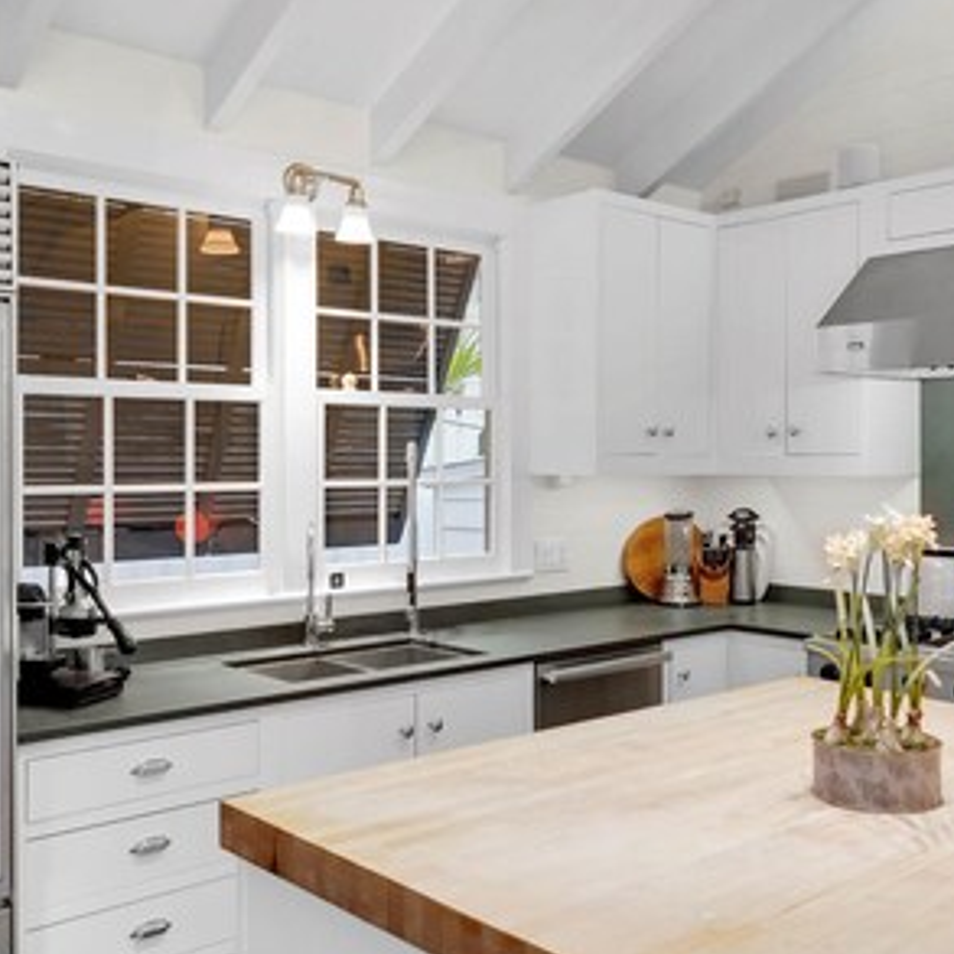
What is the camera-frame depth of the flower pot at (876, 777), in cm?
177.5
